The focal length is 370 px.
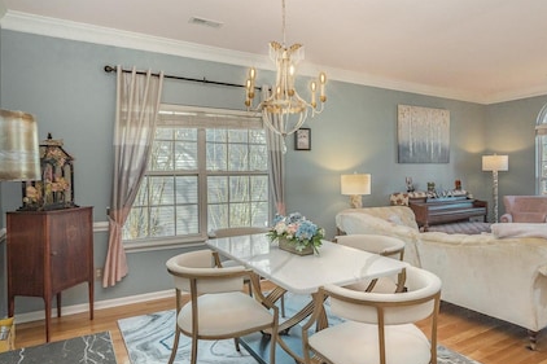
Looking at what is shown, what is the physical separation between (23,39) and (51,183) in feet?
4.60

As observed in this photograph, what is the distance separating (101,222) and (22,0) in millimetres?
2048

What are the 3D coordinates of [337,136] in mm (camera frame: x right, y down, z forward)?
(929, -645, 5169)

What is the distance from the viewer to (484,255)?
9.35 ft

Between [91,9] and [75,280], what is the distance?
237 cm

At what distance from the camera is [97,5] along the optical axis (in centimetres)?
328

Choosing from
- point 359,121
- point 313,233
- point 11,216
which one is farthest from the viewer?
point 359,121

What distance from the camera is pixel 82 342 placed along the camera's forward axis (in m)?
1.50

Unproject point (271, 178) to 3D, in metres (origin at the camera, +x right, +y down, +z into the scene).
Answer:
(-0.01, -0.05, 4.58)

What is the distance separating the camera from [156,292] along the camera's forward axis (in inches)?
162

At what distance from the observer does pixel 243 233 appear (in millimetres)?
3548

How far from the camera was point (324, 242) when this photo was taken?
2.98 m

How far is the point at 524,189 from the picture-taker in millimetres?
6195

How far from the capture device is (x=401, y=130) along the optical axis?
5.72 metres

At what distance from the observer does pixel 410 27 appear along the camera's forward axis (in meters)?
3.56

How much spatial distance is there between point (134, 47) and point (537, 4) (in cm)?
384

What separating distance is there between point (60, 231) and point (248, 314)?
1.85 m

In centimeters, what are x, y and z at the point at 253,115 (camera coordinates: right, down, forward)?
(-23, -80, 450)

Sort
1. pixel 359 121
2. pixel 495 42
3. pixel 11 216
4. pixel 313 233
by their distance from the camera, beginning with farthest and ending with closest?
pixel 359 121
pixel 495 42
pixel 11 216
pixel 313 233

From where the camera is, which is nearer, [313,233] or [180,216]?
[313,233]

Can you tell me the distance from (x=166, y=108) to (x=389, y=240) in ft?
8.93

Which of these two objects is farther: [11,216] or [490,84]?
[490,84]

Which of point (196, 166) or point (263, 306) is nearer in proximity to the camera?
point (263, 306)
